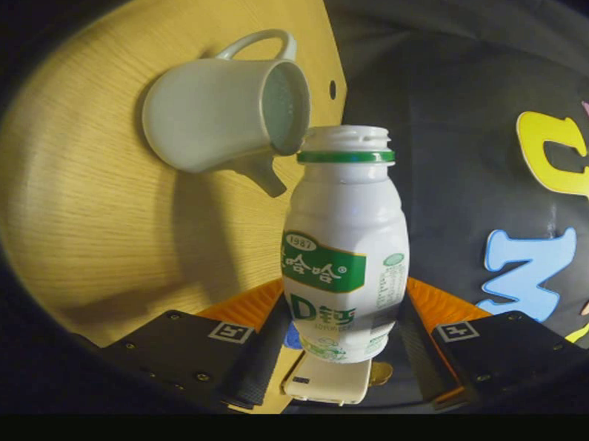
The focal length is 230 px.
how wide is the bottle, more than 100 millimetres? (yes/no) No.
Camera distance of the bottle? Answer in a sentence. The range from the camera to the bottle is 82 millimetres.
